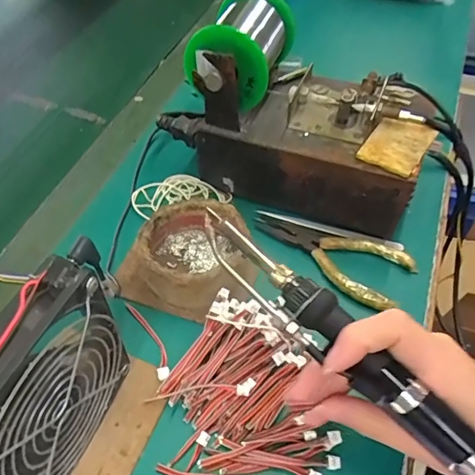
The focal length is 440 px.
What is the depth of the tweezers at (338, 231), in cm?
38.2
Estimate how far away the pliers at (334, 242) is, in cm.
37.1
